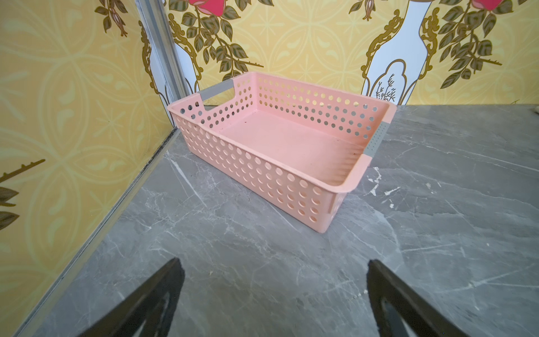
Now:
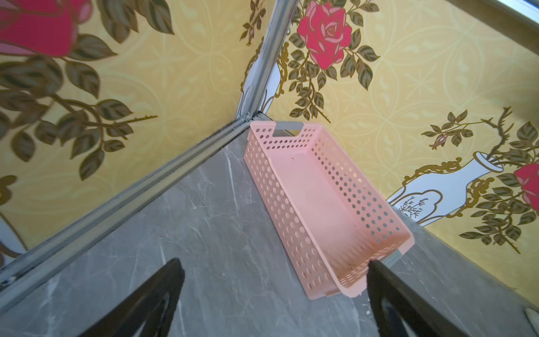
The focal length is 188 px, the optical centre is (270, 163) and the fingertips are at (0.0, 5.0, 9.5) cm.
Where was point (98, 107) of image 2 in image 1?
out of view
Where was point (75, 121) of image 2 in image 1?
out of view
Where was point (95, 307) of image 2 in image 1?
out of view
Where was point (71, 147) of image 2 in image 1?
out of view
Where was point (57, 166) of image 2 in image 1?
out of view
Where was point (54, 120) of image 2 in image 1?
out of view
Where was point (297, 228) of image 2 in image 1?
[274, 174]
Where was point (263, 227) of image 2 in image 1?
[240, 199]
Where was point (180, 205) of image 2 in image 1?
[130, 236]
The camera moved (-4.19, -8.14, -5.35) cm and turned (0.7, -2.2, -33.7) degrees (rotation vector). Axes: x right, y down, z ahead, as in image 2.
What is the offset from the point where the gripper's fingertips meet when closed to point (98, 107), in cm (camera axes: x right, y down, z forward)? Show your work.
In image 1: out of view, so can't triangulate
Estimated depth ≈ 20.9 cm
Right of the camera ≈ -19.2 cm
Down from the camera ≈ -5.8 cm
Offset = (right, down, depth) - fingertips = (-19.2, -5.8, 20.9) - (0.0, 5.0, 9.5) = (-19.2, -10.8, 11.4) cm
Between the fingers? no
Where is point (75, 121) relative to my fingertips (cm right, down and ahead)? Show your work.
In image 1: out of view, so can't triangulate
Estimated depth ≈ 19.7 cm
Right of the camera ≈ -20.6 cm
Down from the camera ≈ -4.1 cm
Offset = (right, down, depth) - fingertips = (-20.6, -4.1, 19.7) - (0.0, 5.0, 9.5) = (-20.6, -9.1, 10.2) cm
Between the fingers? no
